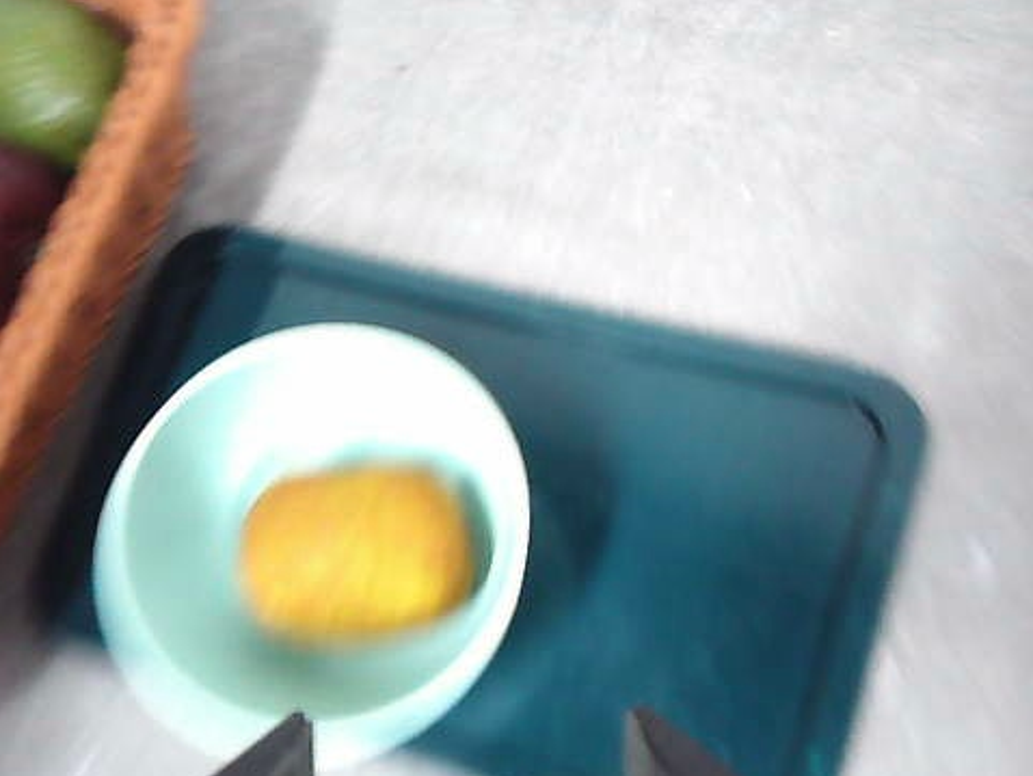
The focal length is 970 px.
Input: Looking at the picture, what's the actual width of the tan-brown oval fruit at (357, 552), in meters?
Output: 0.068
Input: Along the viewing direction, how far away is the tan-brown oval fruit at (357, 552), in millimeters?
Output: 272
